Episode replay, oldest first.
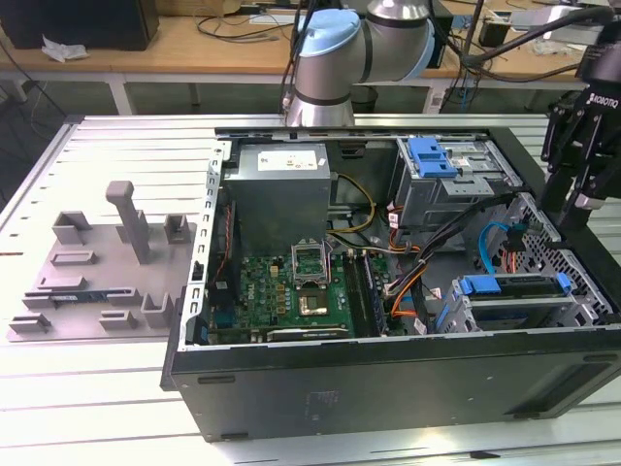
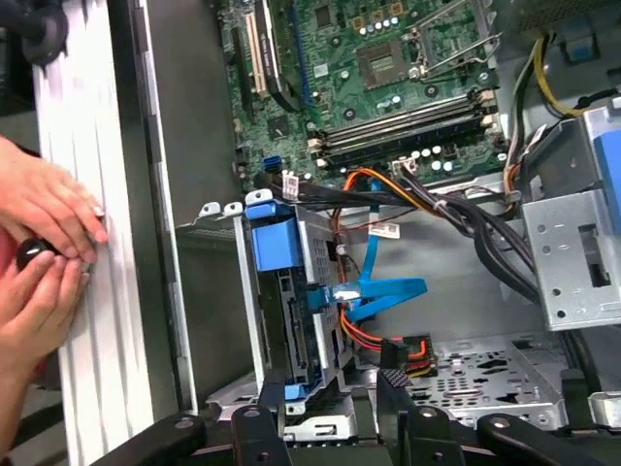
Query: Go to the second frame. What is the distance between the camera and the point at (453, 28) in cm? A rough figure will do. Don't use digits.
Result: Thirty-four centimetres
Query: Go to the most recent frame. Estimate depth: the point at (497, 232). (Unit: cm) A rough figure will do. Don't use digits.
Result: Twenty-five centimetres
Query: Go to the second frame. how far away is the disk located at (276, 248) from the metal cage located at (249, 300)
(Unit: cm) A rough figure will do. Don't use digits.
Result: Four centimetres
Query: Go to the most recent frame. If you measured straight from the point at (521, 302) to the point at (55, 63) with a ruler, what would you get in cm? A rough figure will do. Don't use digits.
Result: Sixty-three centimetres
